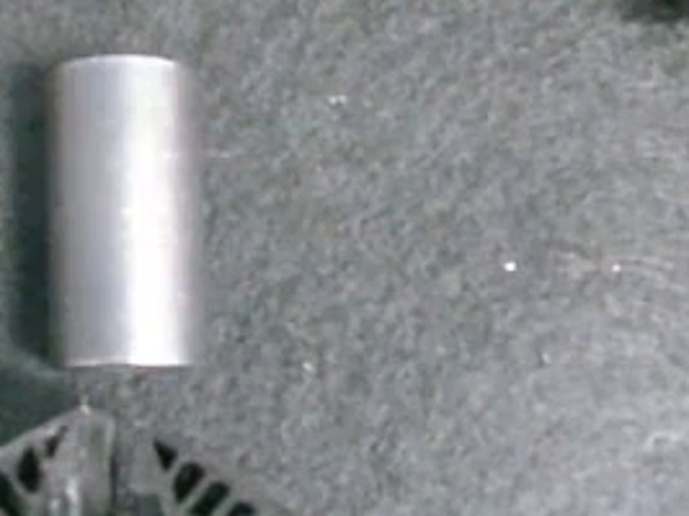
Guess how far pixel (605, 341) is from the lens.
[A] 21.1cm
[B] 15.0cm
B
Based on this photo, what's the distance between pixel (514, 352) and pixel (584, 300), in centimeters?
1.1cm.
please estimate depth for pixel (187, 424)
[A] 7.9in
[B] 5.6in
B
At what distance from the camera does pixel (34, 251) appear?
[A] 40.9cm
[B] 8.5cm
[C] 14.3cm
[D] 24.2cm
C
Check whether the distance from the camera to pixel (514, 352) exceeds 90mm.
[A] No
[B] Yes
B
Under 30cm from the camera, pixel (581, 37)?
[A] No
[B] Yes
B
